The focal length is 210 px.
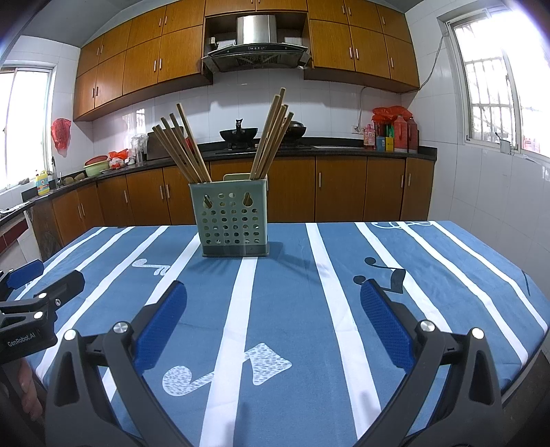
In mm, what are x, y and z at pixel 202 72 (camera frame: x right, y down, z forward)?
(-591, -1257, 1338)

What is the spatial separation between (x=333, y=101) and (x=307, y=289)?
6.711 ft

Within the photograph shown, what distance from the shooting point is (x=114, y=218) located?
1505 millimetres

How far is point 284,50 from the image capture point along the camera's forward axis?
123.2 cm

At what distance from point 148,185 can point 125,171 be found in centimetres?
25.9

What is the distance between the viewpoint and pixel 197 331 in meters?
0.220

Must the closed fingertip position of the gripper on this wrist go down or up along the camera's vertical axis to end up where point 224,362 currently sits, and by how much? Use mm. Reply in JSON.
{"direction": "down", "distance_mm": 107}

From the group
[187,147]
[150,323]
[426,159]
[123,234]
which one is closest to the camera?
[150,323]

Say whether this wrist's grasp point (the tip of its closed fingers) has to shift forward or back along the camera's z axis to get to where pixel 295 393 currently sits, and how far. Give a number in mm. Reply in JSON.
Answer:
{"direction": "forward", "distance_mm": 19}

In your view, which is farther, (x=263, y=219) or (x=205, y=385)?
(x=263, y=219)

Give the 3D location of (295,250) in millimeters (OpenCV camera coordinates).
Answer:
(41, 50, 409)

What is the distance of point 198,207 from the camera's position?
351 millimetres

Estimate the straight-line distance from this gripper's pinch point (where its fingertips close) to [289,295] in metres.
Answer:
0.169

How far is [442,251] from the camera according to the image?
1.181 ft

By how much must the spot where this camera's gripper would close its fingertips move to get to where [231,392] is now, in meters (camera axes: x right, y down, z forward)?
(-0.041, 0.120, 0.019)

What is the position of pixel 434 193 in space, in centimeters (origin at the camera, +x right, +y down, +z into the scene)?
(147.5, -28.4, 151.7)

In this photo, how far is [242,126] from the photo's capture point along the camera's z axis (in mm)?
1839

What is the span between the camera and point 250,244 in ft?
1.255

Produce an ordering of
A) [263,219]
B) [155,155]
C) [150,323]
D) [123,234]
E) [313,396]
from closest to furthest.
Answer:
1. [150,323]
2. [313,396]
3. [263,219]
4. [123,234]
5. [155,155]

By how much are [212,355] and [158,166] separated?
1.561m

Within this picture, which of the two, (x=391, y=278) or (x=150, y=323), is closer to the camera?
(x=150, y=323)

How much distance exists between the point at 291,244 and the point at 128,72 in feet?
7.047

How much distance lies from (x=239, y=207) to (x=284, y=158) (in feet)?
3.847

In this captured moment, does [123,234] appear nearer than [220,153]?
Yes

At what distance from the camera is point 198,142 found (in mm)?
1866

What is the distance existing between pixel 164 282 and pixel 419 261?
0.468 meters

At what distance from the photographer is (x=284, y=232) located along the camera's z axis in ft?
1.598
